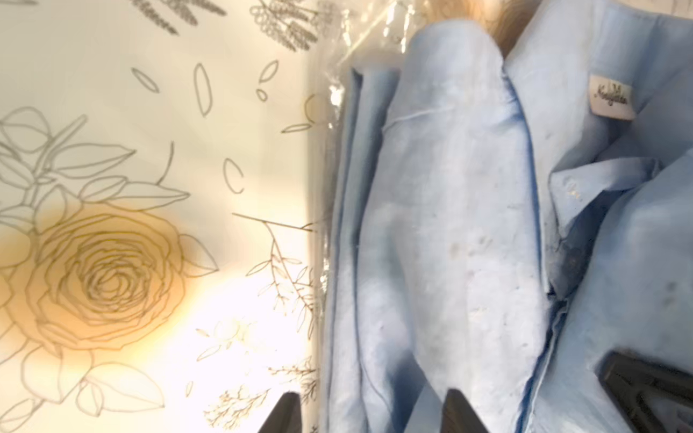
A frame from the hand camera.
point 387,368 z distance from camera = 6 inches
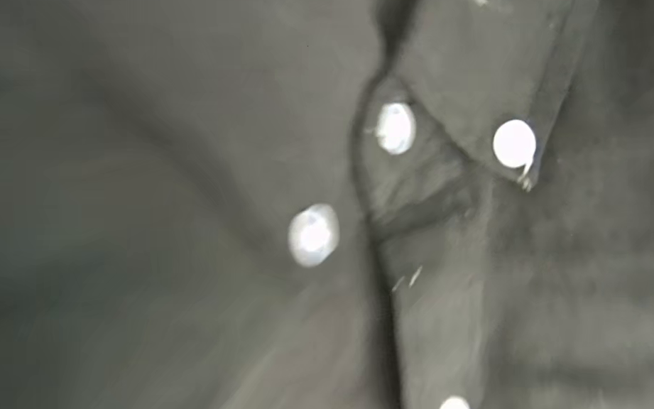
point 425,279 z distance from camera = 4 inches
